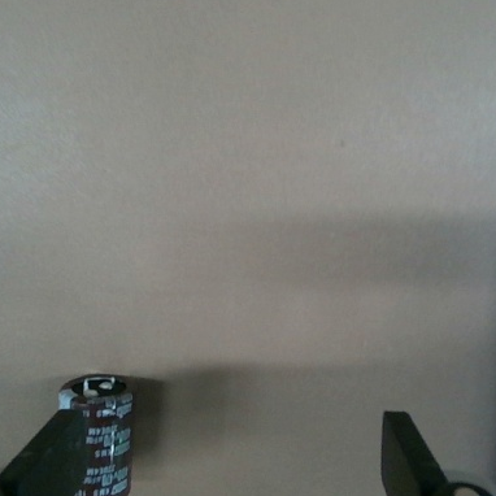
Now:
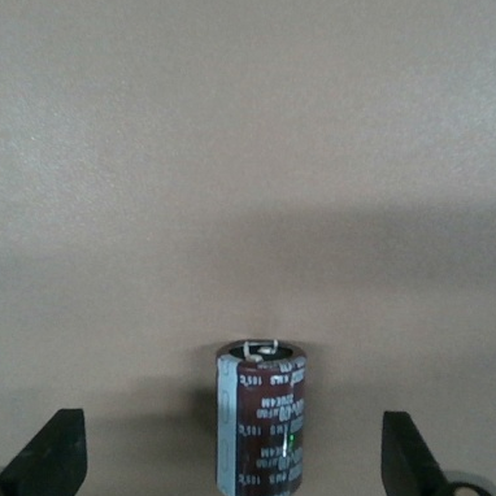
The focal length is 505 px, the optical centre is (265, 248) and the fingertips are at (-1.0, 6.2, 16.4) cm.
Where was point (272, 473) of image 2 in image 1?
[96, 488]
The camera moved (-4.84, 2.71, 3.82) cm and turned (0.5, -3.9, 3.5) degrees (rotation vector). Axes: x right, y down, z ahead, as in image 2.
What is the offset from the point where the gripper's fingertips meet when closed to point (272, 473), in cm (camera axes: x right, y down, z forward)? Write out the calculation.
Match in image 1: (96, 488)
Lens distortion: small
With the camera's turn undone = (96, 488) rotated by (-0.5, 3.9, -3.5) degrees = (148, 497)
Shift in x = 148 − 272 = -124 px
Pixels from centre = 148 − 265 = -117 px
Depth = (focal length × move right − pixels from centre × move ahead) / shift = (505 × (-4.84) − (-117) × 3.82) / (-124) = (-2444.2 − (-446.94)) / (-124) = -1997.26 / (-124) = 16.1 cm
Right of the camera = (x − centre x) × depth / focal length = (272 − 265) × 16.1 / 505 = 0.2 cm
Down from the camera = (y − centre y) × depth / focal length = (473 − 248) × 16.1 / 505 = 7.2 cm
From the fingertips = (right, down, depth) − fingertips = (0.2, 7.2, 16.1) − (-1.0, 6.2, 16.4) = (1.2, 1.0, -0.3) cm
If I closed now, would that point be between the fingertips? yes
